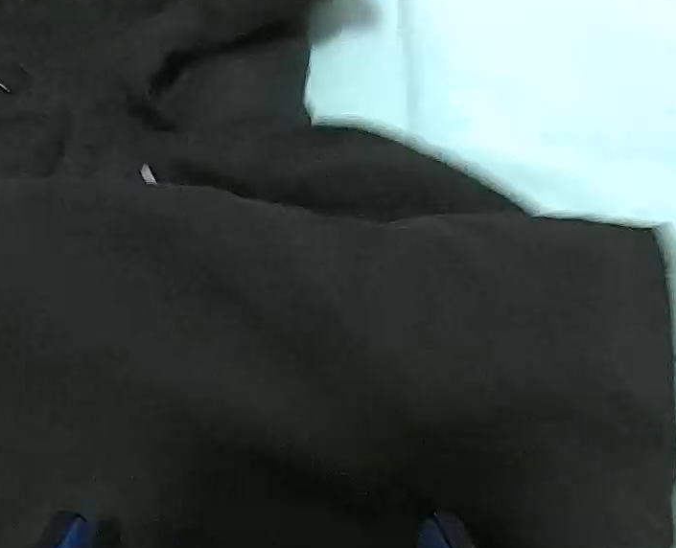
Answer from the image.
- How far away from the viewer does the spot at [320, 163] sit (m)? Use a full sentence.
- The spot at [320, 163] sits 0.177 meters from the camera.
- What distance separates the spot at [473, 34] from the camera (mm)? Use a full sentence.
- The spot at [473, 34] has a depth from the camera of 303 millimeters.
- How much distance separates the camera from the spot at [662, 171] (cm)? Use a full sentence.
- Relative to the camera, the spot at [662, 171] sits at a depth of 25.6 centimeters.
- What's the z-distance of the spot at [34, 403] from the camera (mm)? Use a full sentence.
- Relative to the camera, the spot at [34, 403] sits at a depth of 116 millimeters.
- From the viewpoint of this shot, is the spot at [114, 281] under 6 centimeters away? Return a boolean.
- False
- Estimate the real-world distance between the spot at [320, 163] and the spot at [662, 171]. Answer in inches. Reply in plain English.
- Straight-line distance, the spot at [320, 163] to the spot at [662, 171]: 7.2 inches.
